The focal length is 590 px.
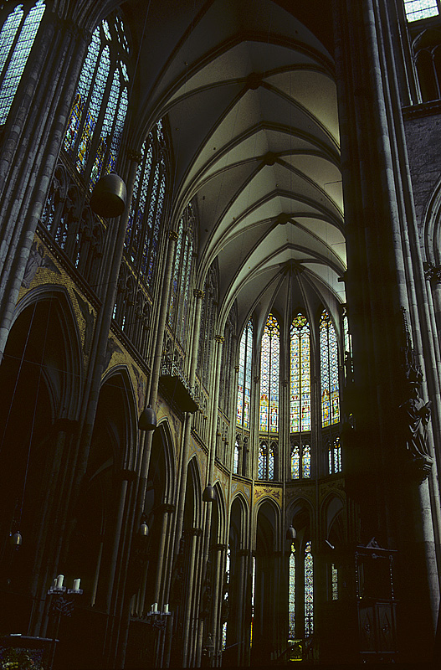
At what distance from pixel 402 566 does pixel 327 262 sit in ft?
73.8

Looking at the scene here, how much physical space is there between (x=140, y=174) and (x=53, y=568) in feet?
41.2

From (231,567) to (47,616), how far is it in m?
18.0

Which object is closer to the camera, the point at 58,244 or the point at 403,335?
the point at 403,335

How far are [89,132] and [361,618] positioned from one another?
13.7 meters

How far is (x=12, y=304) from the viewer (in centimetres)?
1074

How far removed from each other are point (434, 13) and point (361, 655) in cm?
1327

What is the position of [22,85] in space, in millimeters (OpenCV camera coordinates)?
(-4186, -5255, 12430)

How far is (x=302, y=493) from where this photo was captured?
2889 cm

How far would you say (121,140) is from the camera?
18.0 meters

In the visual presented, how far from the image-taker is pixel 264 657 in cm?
2606

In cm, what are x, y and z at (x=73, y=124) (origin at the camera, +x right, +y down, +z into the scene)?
(-379, -541, 1515)

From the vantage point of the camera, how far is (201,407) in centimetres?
2500

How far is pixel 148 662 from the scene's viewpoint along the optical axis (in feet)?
55.9

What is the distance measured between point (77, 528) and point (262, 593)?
17752 mm

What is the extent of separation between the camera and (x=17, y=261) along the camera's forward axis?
36.0ft

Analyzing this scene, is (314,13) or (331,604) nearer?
(331,604)

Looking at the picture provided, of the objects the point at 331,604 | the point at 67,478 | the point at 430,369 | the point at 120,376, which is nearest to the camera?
the point at 331,604

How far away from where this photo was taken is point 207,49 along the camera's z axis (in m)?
19.5

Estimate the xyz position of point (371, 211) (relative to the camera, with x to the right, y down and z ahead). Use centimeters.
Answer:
(264, -215, 1028)

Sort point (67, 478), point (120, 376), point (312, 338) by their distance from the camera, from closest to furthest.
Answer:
point (67, 478), point (120, 376), point (312, 338)

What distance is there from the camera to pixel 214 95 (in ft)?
70.0

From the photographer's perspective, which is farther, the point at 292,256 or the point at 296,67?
the point at 292,256
